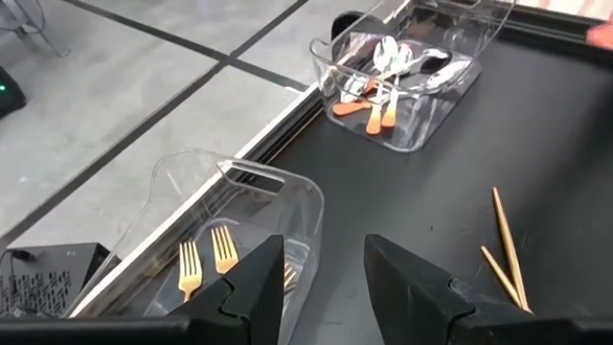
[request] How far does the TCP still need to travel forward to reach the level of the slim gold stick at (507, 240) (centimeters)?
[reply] 20.7 centimeters more.
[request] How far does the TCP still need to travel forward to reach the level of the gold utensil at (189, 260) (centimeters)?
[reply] 22.3 centimeters more.
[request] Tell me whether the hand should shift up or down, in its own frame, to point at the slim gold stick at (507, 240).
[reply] The gripper should go down.
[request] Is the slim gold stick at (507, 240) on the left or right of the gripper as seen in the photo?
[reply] Right.
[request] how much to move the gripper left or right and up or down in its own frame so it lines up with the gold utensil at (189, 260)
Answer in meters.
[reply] It's 0.125 meters left and 0.141 meters down.
